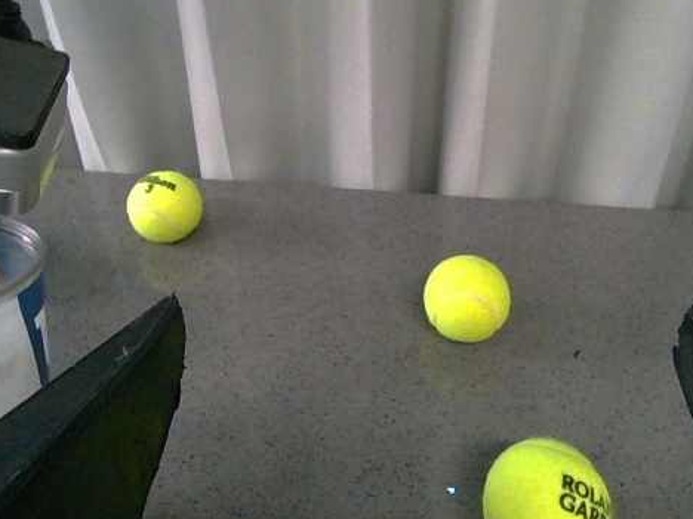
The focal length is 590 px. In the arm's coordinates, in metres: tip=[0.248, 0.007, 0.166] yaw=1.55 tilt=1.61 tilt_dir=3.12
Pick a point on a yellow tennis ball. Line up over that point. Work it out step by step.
Yellow tennis ball: pixel (544, 487)
Going straight down, the gripper lands: below the picture
Error right in the picture ~ 0.075 m
Error up in the picture ~ 0.113 m
Picture right, in the arm's axes = (cos(yaw), sin(yaw)) = (cos(1.55), sin(1.55)) = (0.021, 1.000)
Picture up, in the arm's axes = (-sin(yaw), cos(yaw)) = (-1.000, 0.021)
Move = error right * picture right + error up * picture up = 0.075 * (0.021, 1.000) + 0.113 * (-1.000, 0.021) = (-0.111, 0.077) m
New position = tip + move = (0.248, 0.007) + (-0.111, 0.077) = (0.137, 0.084) m
Distance to move = sqrt((-0.111)**2 + 0.077**2) = 0.135 m
Lined up to begin with (within 0.02 m)? 0.135 >= 0.02, so no
